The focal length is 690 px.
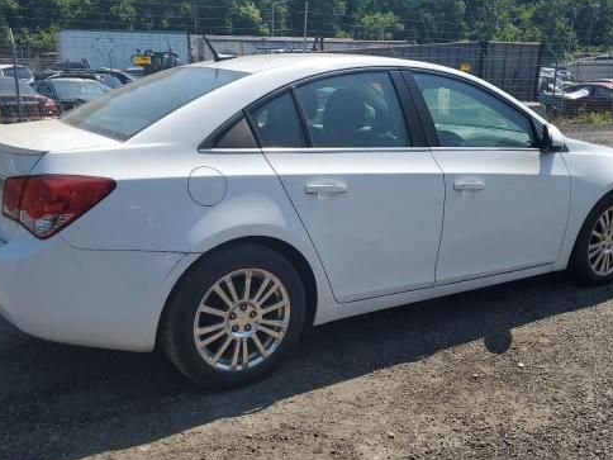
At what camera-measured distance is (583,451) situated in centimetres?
300

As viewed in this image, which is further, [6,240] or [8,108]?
[8,108]

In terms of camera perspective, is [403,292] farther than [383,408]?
Yes

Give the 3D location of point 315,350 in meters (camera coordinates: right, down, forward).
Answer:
(0.05, 0.69, 3.99)

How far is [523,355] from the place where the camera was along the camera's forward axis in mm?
3920

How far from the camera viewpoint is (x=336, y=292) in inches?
146

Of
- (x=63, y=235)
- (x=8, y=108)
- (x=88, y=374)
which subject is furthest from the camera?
(x=8, y=108)

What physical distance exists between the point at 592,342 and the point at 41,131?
3341 millimetres

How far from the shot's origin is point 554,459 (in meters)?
2.94

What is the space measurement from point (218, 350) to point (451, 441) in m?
1.17

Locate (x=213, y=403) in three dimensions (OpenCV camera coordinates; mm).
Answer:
(-450, 838, 3355)

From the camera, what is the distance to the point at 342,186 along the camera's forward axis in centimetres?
361

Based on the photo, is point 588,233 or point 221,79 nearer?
point 221,79

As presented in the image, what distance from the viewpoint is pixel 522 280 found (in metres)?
5.19

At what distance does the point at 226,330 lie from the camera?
3.38 metres

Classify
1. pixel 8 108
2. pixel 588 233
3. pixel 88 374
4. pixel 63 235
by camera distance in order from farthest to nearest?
1. pixel 8 108
2. pixel 588 233
3. pixel 88 374
4. pixel 63 235

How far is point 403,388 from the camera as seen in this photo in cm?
355

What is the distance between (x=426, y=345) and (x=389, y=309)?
0.61 meters

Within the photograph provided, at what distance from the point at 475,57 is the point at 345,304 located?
1761 cm

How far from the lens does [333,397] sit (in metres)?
3.45

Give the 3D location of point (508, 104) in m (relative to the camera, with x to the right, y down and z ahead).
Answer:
(1.31, -0.81, 4.49)

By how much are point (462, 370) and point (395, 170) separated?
1.14 metres

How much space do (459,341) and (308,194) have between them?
1356 mm
